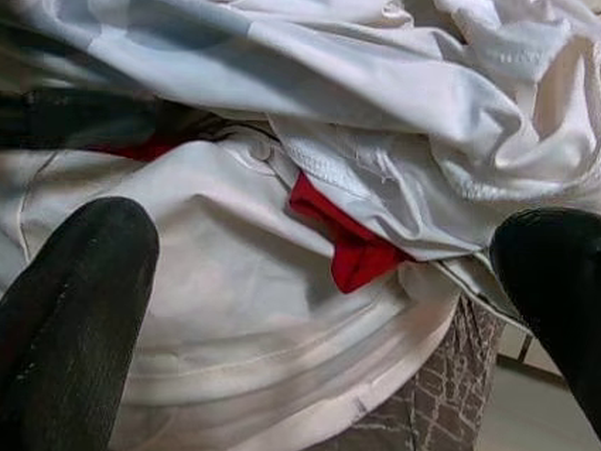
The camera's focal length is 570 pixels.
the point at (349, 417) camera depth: 39.0 cm
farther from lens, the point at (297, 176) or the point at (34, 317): the point at (297, 176)
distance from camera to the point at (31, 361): 6.0 cm
